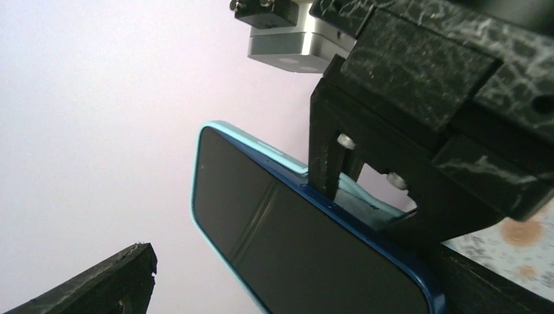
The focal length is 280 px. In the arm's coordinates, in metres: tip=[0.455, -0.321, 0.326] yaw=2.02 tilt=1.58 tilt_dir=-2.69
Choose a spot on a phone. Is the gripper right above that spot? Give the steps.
Phone: at (294, 242)
Going straight down, the gripper lands at: (335, 302)
Offset right in the picture ≈ -0.004 m
Offset up in the picture ≈ 0.020 m
Picture right, in the arm's axes = (cos(yaw), sin(yaw)) = (cos(2.02), sin(2.02)) = (-0.434, 0.901)
Picture up, in the arm's axes = (-sin(yaw), cos(yaw)) = (-0.901, -0.434)
Move = offset right · picture right + offset up · picture up = -0.004 · (-0.434, 0.901) + 0.020 · (-0.901, -0.434) = (-0.016, -0.012) m
Target = tip + move = (0.455, -0.321) + (-0.016, -0.012) = (0.439, -0.333) m
Length of the move = √((-0.016)² + (-0.012)²) = 0.02000 m
Lined up (within 0.02 m)? 0.02000 ≥ 0.02, so no
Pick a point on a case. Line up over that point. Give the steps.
Case: at (365, 199)
Going straight down, the gripper lands at: (335, 302)
Offset right in the picture ≈ 0.030 m
Offset up in the picture ≈ 0.025 m
Picture right, in the arm's axes = (cos(yaw), sin(yaw)) = (cos(2.02), sin(2.02)) = (-0.434, 0.901)
Picture up, in the arm's axes = (-sin(yaw), cos(yaw)) = (-0.901, -0.434)
Move = offset right · picture right + offset up · picture up = 0.030 · (-0.434, 0.901) + 0.025 · (-0.901, -0.434) = (-0.036, 0.016) m
Target = tip + move = (0.455, -0.321) + (-0.036, 0.016) = (0.419, -0.305) m
Length of the move = √((-0.036)² + 0.016²) = 0.039 m
Lined up before moving (within 0.02 m)? 0.039 ≥ 0.02, so no
